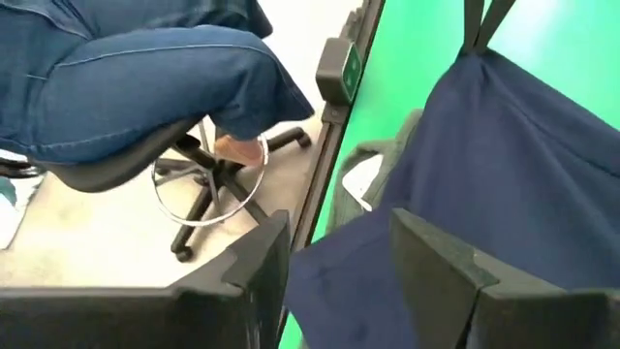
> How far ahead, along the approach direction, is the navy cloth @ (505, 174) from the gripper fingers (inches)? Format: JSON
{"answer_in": 2.1}
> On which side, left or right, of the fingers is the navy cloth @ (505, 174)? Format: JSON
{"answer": "right"}
